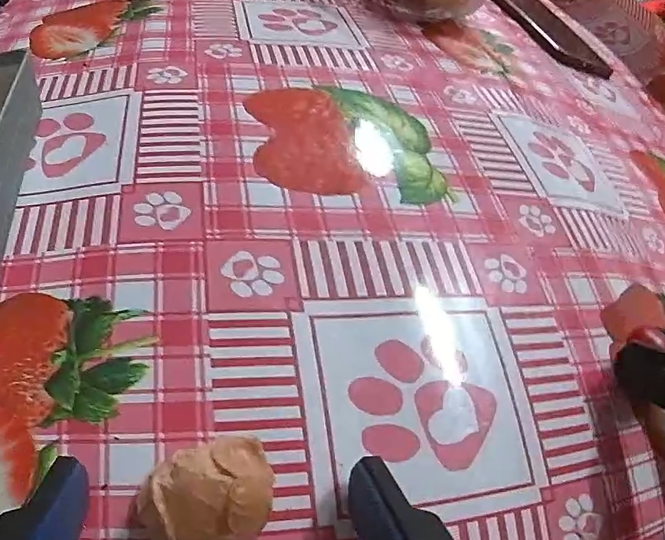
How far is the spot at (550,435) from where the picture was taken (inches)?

5.6 inches

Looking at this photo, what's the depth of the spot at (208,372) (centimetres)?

13.0 centimetres

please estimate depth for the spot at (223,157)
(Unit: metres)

0.184 metres

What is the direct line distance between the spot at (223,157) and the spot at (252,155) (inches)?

0.5 inches

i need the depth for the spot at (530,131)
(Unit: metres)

0.253 metres

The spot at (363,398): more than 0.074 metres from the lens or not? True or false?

true

